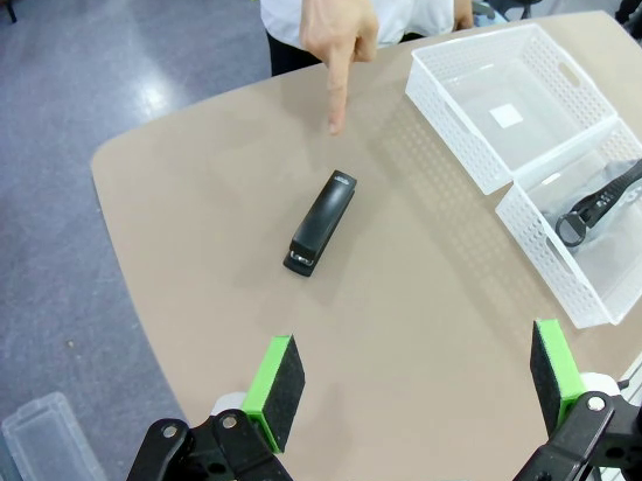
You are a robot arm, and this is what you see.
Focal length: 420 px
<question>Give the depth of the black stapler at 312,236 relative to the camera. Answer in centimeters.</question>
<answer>41.0 centimeters</answer>
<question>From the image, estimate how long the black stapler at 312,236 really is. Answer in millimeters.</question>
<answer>119 millimeters</answer>
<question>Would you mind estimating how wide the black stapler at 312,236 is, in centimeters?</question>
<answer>3.1 centimeters</answer>
